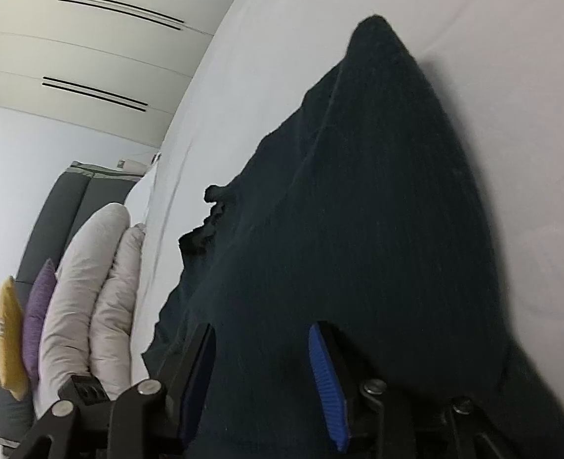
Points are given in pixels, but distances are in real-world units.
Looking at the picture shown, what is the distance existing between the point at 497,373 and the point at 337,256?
79 mm

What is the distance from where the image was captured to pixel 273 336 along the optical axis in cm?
14.6

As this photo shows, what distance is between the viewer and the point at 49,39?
1.614 metres

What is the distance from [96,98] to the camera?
226.2 centimetres

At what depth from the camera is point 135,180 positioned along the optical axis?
210.0 cm

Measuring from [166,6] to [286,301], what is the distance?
263.8cm

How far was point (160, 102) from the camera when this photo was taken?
99.11 inches

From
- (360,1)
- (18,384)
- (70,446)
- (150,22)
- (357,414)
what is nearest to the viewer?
(70,446)

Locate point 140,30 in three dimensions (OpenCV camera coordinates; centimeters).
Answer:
(-111.9, -167.2, 190.8)

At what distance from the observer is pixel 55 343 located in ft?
2.254

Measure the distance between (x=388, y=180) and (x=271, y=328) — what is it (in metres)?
0.092

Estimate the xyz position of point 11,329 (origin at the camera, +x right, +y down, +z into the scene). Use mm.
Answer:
(-1024, 364, 757)

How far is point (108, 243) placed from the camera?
0.996 metres

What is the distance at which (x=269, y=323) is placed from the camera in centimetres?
15.1

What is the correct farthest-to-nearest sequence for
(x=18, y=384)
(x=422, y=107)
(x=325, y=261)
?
(x=18, y=384) > (x=325, y=261) > (x=422, y=107)

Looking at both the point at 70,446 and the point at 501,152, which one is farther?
the point at 501,152

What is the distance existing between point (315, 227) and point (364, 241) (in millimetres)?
28

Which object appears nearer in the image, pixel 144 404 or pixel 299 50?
pixel 144 404

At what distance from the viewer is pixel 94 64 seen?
1993mm

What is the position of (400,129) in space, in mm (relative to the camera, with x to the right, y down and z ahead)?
(46, -38, 105)

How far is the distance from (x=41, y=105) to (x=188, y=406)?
328.8 cm

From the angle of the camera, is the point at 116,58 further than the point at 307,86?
Yes

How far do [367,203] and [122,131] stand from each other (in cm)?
315.0
